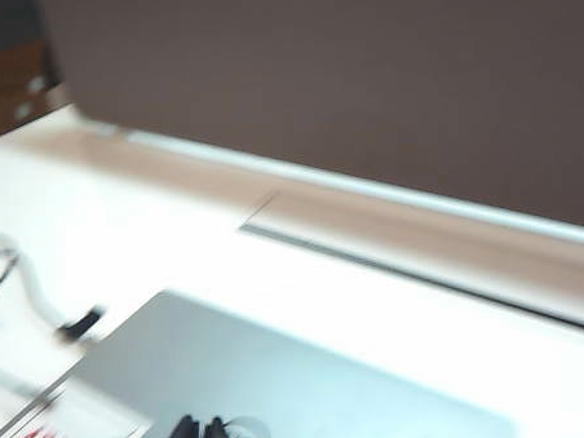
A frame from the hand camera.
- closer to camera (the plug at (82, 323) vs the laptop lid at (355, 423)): The laptop lid
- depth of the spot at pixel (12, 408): 0.468 metres
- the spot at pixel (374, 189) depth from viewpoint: 0.751 metres
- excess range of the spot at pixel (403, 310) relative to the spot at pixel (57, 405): 0.108 metres
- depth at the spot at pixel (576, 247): 0.625 metres
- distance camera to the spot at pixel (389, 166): 0.690 metres
